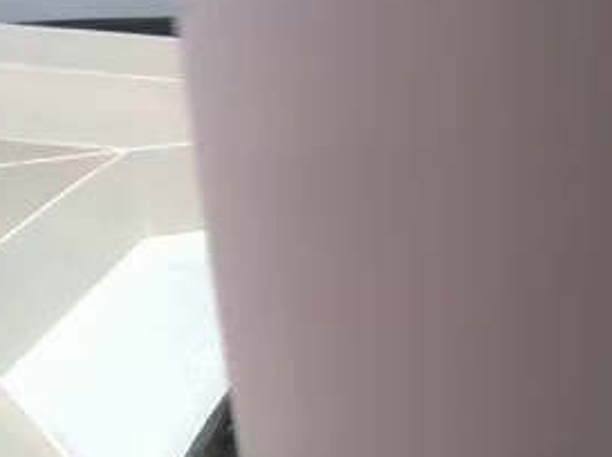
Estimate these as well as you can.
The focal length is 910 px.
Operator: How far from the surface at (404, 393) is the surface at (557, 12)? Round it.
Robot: 1 in
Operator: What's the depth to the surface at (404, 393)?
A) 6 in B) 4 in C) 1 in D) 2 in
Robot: D
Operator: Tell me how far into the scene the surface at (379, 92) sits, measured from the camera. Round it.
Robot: 2 in
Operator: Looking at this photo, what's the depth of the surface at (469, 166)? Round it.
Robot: 2 in
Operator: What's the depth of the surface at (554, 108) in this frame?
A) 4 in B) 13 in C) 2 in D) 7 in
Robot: C
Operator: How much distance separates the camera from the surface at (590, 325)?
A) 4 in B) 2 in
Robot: B
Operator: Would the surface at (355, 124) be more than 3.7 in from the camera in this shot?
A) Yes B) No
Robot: B
